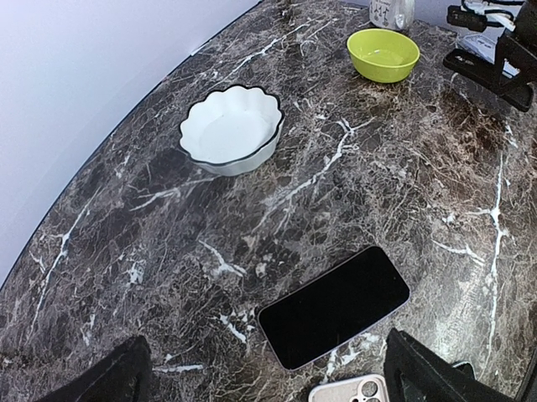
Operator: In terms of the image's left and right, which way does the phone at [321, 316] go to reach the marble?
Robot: left
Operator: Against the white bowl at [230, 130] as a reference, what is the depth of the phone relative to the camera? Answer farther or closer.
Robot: closer
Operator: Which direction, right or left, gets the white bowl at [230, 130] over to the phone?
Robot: right
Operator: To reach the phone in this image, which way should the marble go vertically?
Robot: down
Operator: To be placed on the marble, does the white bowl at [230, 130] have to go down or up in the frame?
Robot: down
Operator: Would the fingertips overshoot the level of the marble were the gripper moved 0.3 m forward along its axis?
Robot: yes
